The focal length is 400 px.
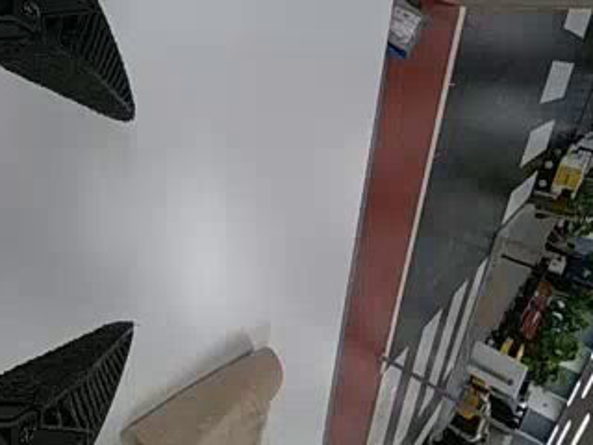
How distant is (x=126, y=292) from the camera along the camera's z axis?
33.6 cm

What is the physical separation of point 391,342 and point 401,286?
66.8 cm

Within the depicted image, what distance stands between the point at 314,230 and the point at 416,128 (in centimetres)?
230.2

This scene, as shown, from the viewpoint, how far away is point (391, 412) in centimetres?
455.4

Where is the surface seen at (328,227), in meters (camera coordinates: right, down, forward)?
(0.042, 0.006, 0.530)

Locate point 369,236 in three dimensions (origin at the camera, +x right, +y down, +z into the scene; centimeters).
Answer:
(46.8, 8.8, 258.1)

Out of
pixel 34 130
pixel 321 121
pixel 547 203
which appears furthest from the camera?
pixel 547 203

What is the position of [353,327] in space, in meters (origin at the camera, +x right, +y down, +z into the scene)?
(0.401, 0.745, 2.864)

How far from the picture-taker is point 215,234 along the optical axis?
1.274 feet

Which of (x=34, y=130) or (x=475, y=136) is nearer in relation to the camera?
(x=34, y=130)

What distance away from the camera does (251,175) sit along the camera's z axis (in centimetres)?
39.6

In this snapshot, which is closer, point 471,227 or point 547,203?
point 471,227

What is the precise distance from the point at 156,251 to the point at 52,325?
9.4 centimetres

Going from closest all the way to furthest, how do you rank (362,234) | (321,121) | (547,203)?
1. (321,121)
2. (362,234)
3. (547,203)

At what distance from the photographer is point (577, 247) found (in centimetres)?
921.0

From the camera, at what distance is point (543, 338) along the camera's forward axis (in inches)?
361.07

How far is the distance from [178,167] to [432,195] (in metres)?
3.203

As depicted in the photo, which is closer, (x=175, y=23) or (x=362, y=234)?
(x=175, y=23)

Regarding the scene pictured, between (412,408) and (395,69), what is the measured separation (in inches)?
182.90

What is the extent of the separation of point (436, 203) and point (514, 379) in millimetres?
4988

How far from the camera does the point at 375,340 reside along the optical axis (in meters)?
3.352

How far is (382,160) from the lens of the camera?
2366mm

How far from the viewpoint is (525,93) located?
4713 mm
